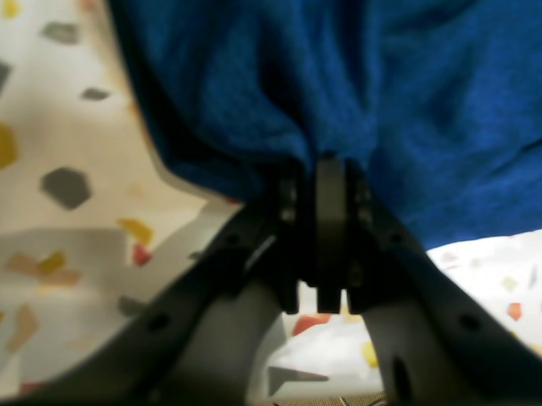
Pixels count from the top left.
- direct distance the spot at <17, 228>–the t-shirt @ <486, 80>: 6.9 inches
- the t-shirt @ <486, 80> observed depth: 5.0 inches
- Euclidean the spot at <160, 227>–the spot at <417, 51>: 4.5 inches
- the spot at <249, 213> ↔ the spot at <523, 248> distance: 5.7 inches
